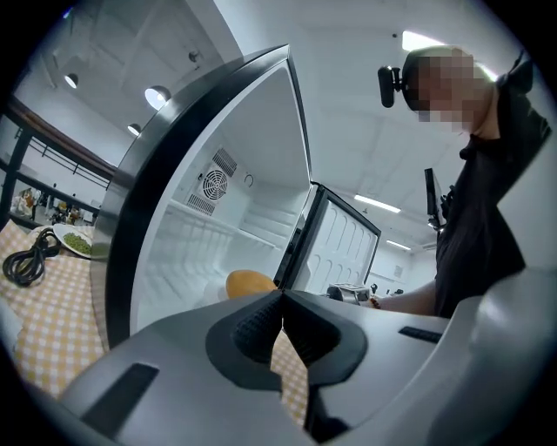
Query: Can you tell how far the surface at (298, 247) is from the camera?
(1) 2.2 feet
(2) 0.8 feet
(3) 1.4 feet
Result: (3) 1.4 feet
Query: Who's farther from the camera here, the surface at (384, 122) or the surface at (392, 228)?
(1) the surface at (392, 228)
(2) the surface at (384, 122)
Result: (1) the surface at (392, 228)
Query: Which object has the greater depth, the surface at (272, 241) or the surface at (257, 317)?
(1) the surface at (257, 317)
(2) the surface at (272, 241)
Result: (2) the surface at (272, 241)
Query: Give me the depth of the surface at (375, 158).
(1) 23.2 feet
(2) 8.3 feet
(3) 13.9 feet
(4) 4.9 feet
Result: (2) 8.3 feet
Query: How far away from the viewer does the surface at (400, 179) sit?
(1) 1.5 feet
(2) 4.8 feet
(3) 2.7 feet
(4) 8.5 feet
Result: (4) 8.5 feet
